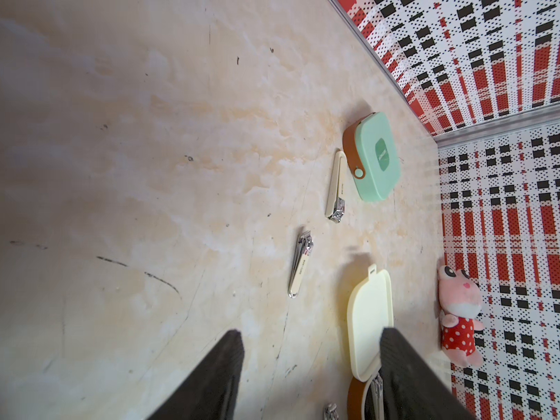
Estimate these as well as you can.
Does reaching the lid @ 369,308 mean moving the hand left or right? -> Right
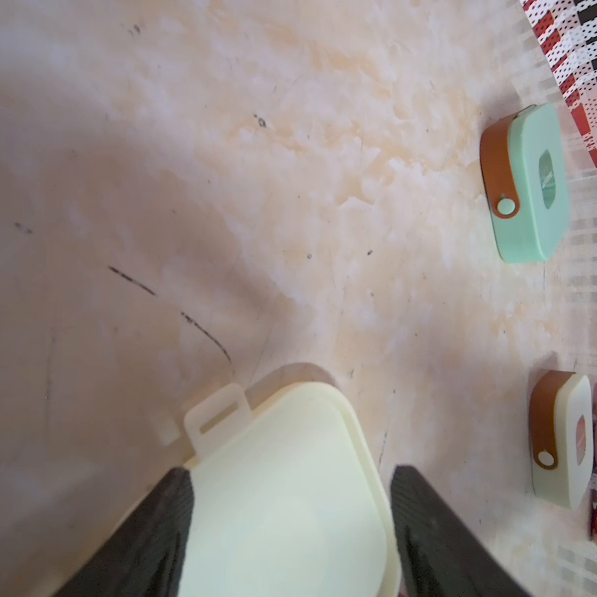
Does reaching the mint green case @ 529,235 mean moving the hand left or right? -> Right
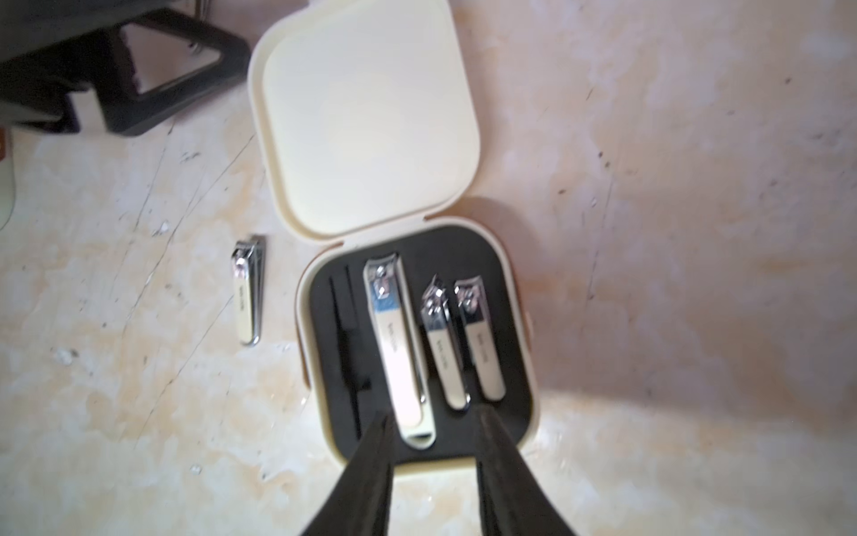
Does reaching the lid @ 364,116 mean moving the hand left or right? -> Left
